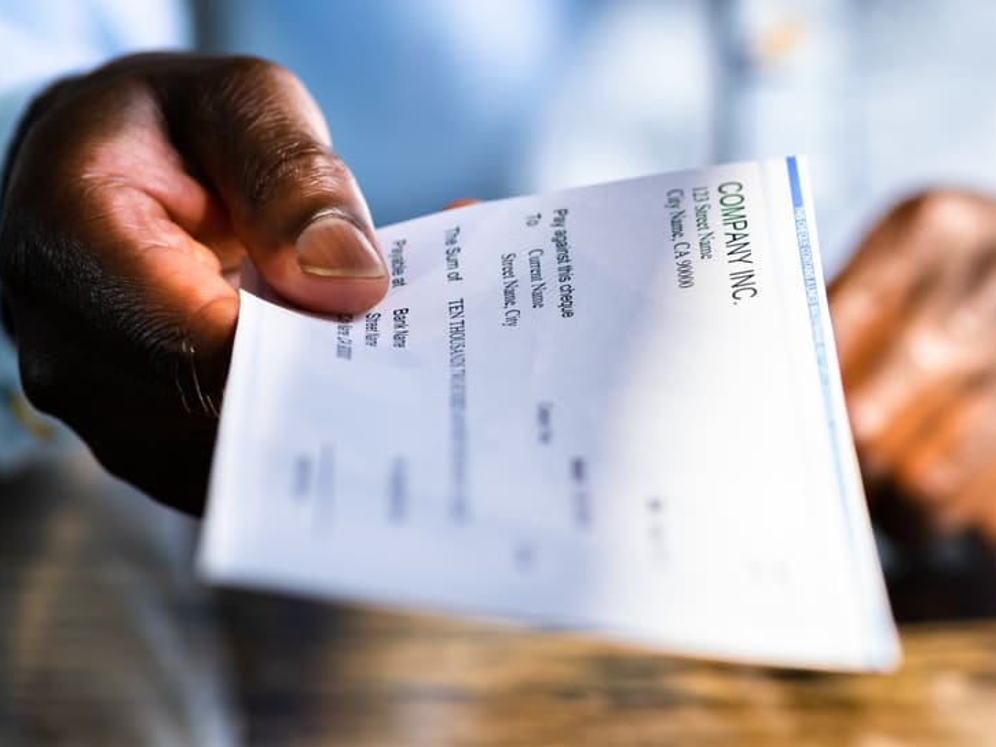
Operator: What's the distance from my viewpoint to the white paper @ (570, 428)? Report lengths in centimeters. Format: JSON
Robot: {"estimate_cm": 30}
